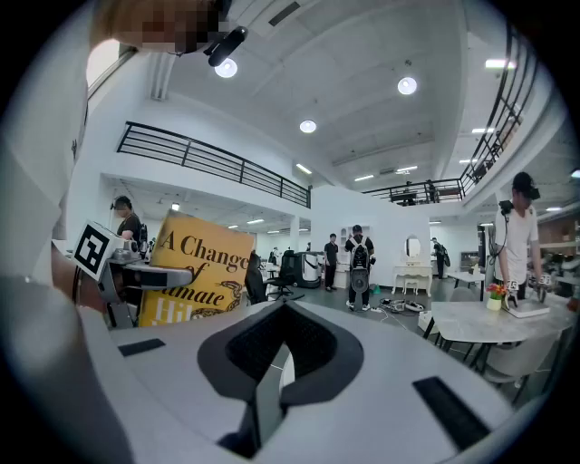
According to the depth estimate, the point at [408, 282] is 266 cm from the camera.
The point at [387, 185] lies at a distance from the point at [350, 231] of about 611 cm.
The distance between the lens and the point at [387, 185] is 722 cm.
